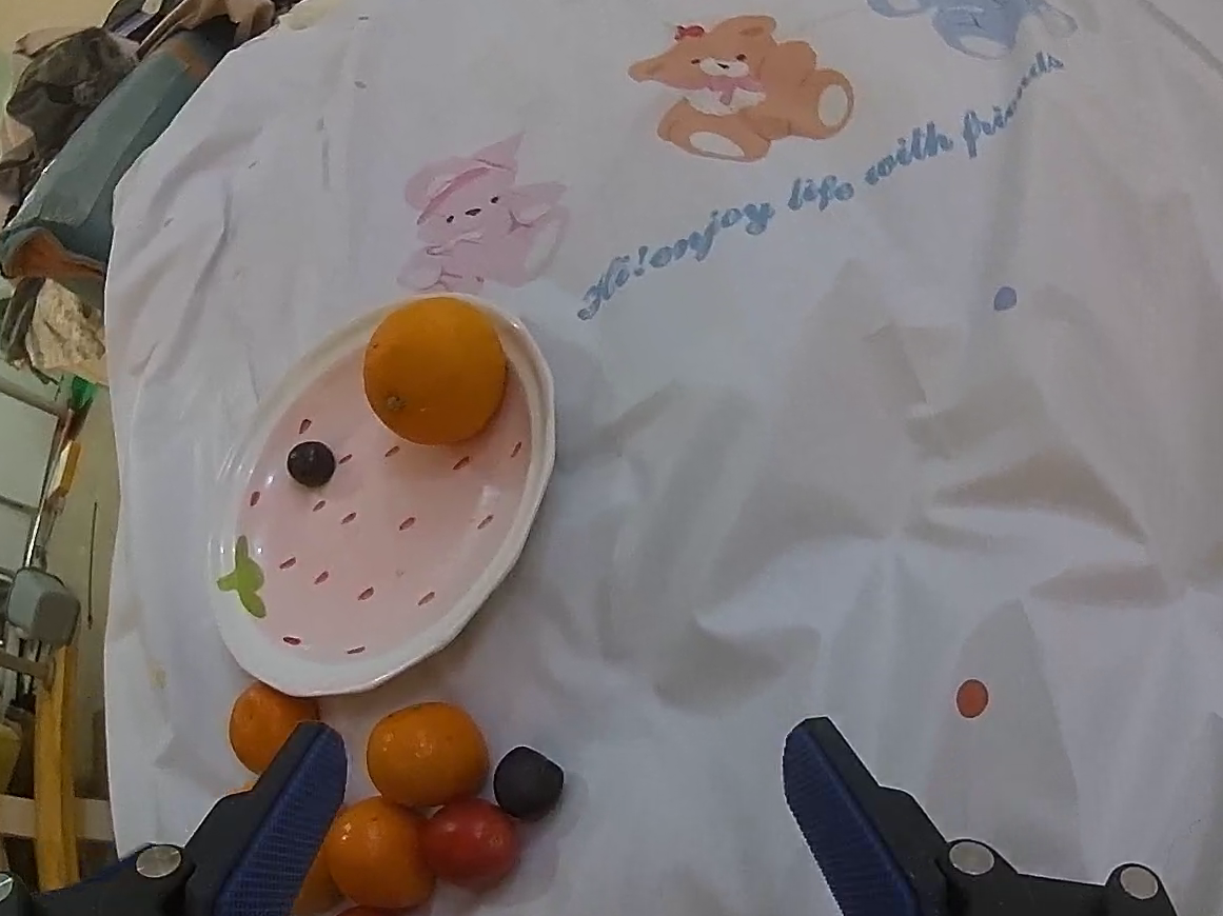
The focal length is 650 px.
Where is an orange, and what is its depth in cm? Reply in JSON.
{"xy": [434, 365], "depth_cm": 24.6}
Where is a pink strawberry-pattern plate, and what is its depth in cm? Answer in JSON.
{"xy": [340, 583], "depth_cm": 29.2}
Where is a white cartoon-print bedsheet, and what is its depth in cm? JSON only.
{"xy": [961, 256], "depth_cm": 19.0}
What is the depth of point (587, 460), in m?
0.244
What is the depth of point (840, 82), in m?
0.235
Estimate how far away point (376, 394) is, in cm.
25.7
